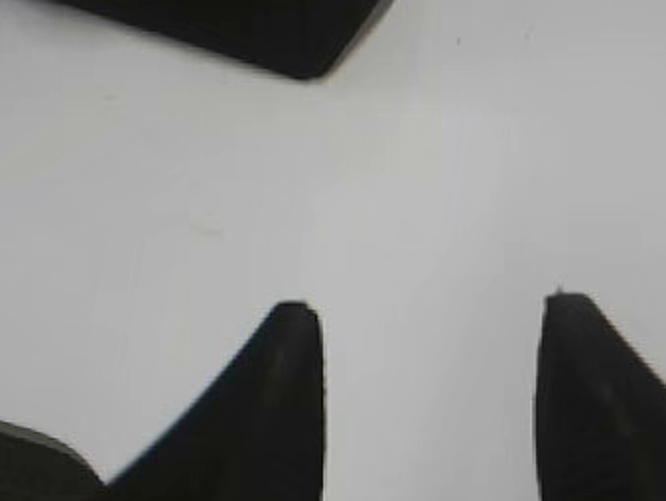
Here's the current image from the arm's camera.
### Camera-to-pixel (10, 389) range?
37.4 cm

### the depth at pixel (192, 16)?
43.2 cm

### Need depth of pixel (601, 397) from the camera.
9.2 cm

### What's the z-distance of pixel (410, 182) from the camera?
40.9 cm

